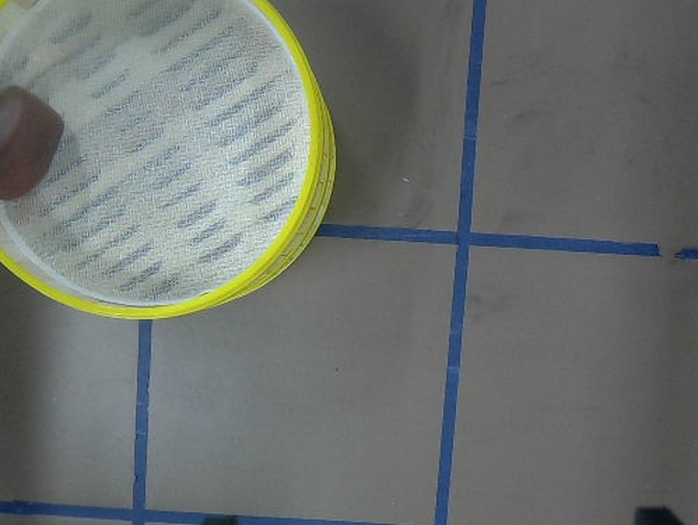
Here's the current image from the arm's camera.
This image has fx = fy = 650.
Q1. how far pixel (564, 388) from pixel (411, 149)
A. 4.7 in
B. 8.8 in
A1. B. 8.8 in

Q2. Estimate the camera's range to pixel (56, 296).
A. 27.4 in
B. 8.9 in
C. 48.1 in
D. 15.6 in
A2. D. 15.6 in

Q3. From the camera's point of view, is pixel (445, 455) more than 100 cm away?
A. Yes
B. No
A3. B. No

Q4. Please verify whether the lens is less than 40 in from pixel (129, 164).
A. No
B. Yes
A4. B. Yes

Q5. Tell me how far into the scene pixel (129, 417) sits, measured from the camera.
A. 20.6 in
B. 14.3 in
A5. A. 20.6 in

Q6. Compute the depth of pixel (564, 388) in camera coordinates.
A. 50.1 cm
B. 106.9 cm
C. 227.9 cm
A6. A. 50.1 cm

